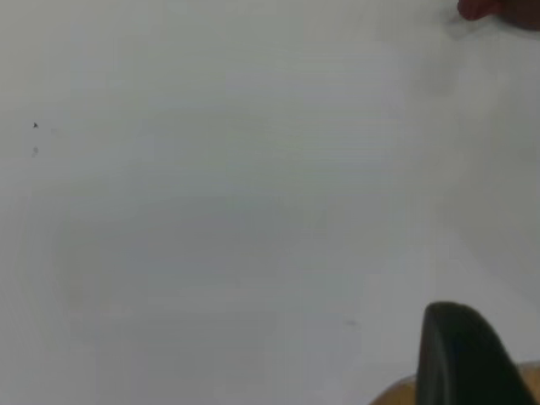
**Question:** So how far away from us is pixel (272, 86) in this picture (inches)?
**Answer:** 22.0 in.

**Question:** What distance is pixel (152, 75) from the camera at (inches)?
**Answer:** 22.1 in.

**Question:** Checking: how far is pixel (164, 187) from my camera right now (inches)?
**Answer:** 20.5 in.

